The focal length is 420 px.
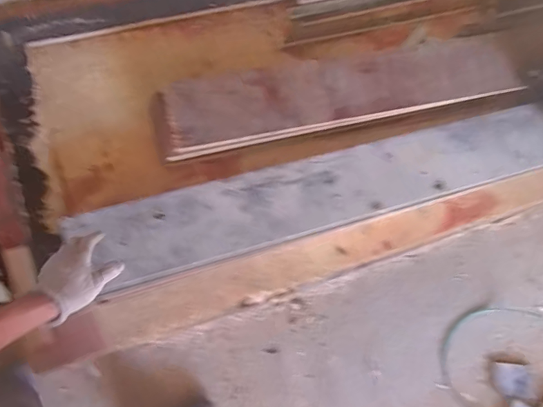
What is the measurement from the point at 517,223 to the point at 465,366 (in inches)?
24.80

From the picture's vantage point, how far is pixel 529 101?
1.03 metres

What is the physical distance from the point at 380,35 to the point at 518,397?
1350 mm

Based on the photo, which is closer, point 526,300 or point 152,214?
point 152,214

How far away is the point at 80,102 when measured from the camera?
897 millimetres

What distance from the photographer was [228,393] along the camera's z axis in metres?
1.39

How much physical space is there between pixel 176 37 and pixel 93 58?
198 millimetres

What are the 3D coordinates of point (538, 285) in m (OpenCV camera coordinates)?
(1.035, 0.320, 1.697)

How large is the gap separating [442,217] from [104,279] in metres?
0.75

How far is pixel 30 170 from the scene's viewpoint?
2.720ft

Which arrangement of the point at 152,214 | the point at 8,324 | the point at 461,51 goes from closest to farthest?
the point at 8,324 < the point at 152,214 < the point at 461,51

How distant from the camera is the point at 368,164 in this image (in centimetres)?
92.1

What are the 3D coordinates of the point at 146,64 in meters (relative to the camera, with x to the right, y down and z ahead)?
(-0.288, -0.320, 0.954)

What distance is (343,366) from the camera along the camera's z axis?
1484 mm

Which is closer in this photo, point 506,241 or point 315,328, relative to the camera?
point 315,328

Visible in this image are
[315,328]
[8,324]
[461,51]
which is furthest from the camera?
[315,328]

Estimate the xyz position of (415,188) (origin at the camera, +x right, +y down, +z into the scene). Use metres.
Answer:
(0.308, -0.033, 0.923)

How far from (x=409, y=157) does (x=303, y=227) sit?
0.29m

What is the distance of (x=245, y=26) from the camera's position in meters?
1.02

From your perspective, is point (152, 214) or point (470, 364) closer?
point (152, 214)

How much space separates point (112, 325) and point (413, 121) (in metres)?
0.79

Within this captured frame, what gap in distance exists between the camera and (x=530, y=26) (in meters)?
1.13

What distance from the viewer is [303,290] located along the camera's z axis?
4.822ft
